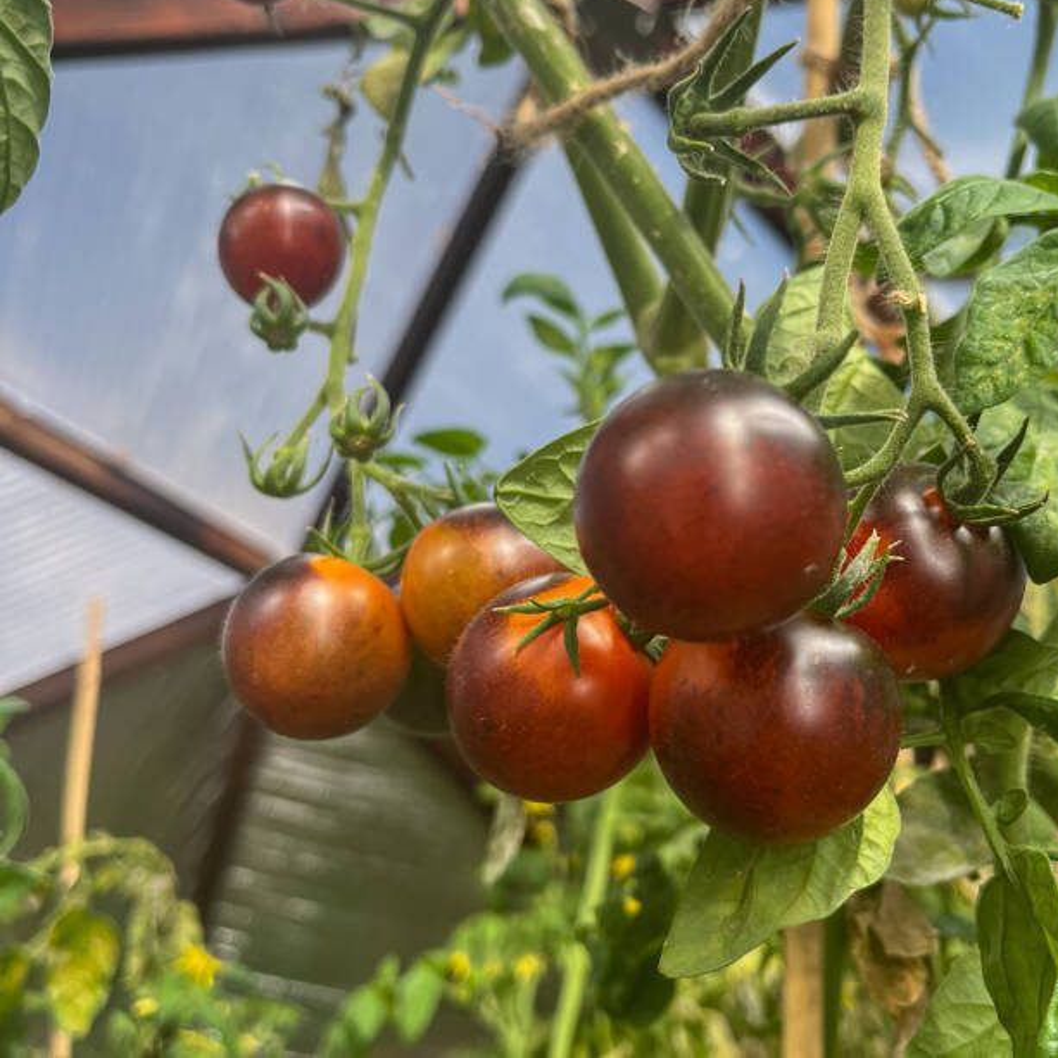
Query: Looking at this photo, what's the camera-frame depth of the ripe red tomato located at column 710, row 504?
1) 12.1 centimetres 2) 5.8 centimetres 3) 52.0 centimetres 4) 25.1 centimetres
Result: 4
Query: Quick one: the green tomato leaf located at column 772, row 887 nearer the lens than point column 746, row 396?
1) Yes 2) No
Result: 2
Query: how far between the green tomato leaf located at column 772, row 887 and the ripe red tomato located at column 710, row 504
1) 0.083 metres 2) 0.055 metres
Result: 1
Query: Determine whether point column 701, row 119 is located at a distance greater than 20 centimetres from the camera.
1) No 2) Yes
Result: 2
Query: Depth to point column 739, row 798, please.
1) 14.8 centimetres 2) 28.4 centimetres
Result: 2
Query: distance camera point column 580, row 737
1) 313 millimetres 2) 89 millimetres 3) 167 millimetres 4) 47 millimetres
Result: 1
